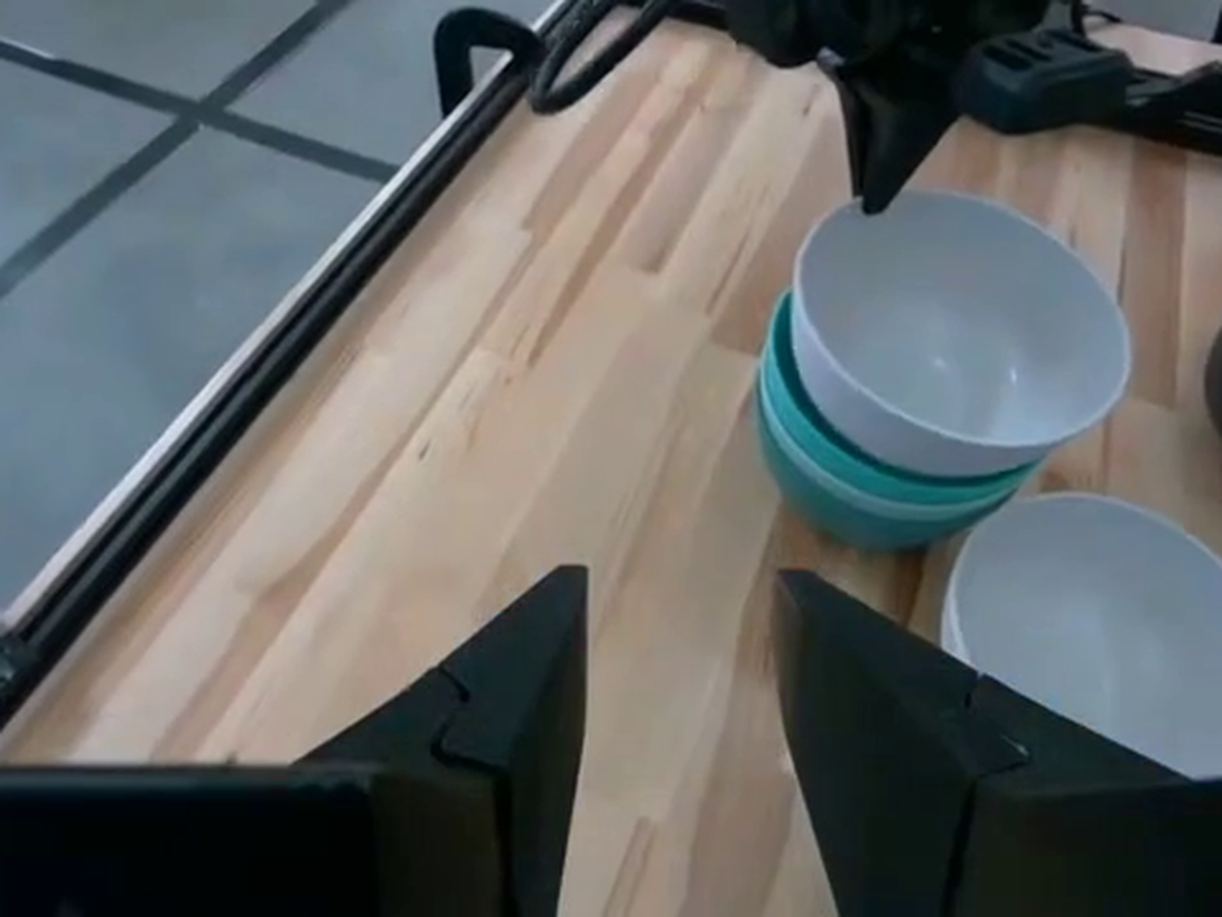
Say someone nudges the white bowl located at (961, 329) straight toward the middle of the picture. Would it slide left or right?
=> Left.
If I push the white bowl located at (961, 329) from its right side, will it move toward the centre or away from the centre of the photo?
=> Toward the centre.
